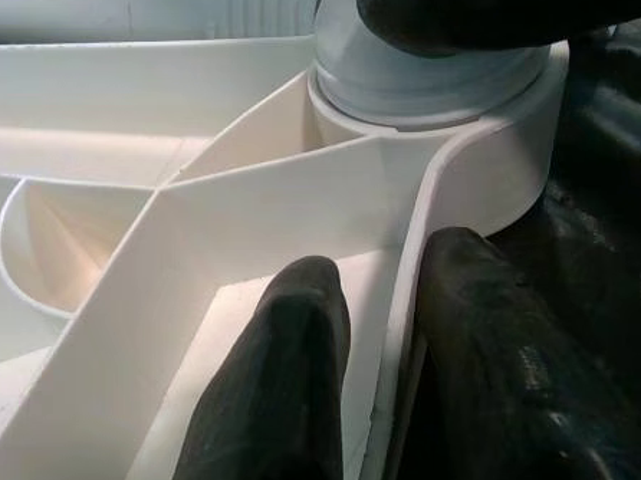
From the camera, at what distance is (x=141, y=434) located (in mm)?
120

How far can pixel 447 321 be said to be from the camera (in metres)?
0.076

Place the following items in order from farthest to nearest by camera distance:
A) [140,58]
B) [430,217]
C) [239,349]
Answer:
[140,58] > [430,217] > [239,349]

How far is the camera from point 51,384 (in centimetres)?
10.4

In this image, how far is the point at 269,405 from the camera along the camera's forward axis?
6.3 cm

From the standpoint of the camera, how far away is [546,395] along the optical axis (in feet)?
0.191

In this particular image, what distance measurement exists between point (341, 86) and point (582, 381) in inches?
3.26

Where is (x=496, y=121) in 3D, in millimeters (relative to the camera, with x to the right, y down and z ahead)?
(34, -23, 113)

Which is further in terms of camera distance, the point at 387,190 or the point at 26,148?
the point at 26,148

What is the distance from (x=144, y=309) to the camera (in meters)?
0.122

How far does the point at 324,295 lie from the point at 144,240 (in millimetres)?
58

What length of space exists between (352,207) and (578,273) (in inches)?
1.96

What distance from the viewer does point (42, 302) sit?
0.129 meters

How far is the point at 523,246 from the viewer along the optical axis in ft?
0.435

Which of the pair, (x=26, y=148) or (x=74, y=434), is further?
(x=26, y=148)

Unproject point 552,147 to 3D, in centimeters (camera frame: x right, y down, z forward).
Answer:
(5.7, -2.3, 14.2)
